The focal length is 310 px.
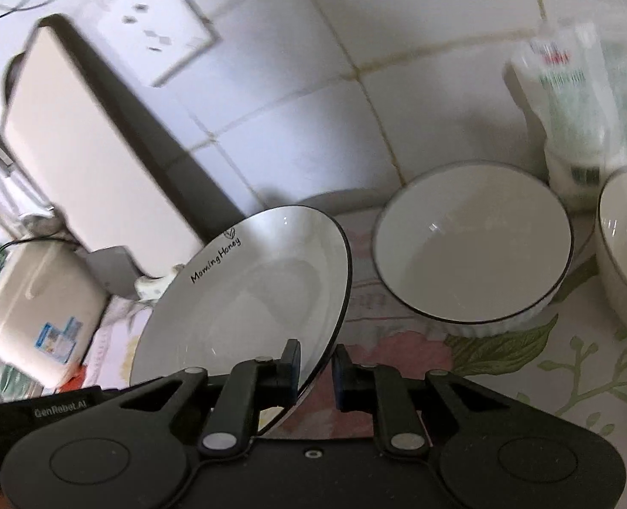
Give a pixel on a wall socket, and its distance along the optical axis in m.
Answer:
(152,33), 0.202 m

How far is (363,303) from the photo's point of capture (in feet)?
0.788

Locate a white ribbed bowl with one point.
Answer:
[472,242]

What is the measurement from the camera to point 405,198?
0.722ft

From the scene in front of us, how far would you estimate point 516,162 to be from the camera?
22.8 cm

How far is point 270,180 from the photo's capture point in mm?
331

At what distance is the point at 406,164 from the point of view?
27.4cm

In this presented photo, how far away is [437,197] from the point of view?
0.216 metres

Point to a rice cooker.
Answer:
[37, 306]

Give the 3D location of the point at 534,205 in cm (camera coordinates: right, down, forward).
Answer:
(13.7, -3.3, 16.2)

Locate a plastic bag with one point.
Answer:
(583, 102)

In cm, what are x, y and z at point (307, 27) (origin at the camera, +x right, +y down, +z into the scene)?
(-0.5, -17.2, 19.4)

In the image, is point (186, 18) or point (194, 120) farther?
point (194, 120)

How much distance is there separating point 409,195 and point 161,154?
263 millimetres

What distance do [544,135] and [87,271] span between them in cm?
66.7

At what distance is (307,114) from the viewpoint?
0.259 m

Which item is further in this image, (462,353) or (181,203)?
(181,203)

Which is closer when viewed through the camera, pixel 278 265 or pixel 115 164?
pixel 278 265

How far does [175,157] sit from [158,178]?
1.46 inches

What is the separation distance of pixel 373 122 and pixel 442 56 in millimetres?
85

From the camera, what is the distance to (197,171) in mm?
337
